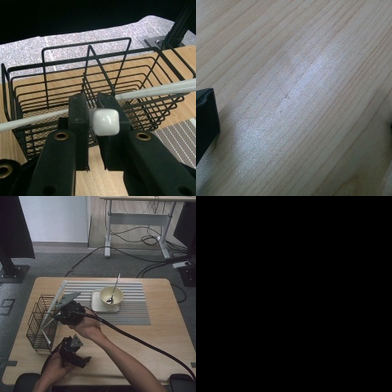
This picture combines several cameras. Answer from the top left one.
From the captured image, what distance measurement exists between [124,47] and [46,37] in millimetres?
647

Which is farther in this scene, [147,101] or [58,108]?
[58,108]

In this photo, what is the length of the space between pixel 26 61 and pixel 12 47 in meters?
0.196

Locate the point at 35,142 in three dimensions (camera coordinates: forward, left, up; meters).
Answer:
(0.266, 0.097, -0.069)

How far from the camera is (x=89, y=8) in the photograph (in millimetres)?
1111

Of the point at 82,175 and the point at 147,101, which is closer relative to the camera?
the point at 147,101

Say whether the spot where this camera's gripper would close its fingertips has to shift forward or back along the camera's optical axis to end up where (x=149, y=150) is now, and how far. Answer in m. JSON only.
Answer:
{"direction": "back", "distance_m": 0.048}

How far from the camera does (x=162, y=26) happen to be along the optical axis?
5.692 ft

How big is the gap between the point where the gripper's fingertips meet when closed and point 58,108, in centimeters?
21.6

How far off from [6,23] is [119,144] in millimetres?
1104

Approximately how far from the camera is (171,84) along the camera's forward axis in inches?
8.49

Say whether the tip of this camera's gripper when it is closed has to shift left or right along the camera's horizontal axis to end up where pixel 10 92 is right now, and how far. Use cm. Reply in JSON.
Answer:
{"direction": "left", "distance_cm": 9.0}

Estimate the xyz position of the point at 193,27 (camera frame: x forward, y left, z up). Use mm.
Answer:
(1382, -689, 514)

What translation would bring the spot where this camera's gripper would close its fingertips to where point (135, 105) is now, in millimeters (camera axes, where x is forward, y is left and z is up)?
(78, -45, -2)

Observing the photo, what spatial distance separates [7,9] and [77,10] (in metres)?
0.408

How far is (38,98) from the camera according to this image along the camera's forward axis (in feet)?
0.971

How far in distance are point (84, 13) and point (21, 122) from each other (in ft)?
3.675

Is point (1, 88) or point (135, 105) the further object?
point (1, 88)

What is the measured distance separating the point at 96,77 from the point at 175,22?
1.250 meters

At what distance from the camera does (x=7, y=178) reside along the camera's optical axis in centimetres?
5.0

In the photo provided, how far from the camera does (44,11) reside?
996mm

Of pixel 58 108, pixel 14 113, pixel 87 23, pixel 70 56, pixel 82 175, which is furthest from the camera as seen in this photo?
pixel 70 56

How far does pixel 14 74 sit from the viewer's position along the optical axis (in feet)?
3.759

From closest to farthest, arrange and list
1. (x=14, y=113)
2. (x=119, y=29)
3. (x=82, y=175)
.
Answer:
(x=14, y=113) < (x=82, y=175) < (x=119, y=29)

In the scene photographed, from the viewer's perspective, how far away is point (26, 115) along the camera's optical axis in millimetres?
299

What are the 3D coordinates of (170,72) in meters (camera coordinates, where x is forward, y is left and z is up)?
(0.425, -0.161, 0.058)

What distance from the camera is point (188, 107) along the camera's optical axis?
370mm
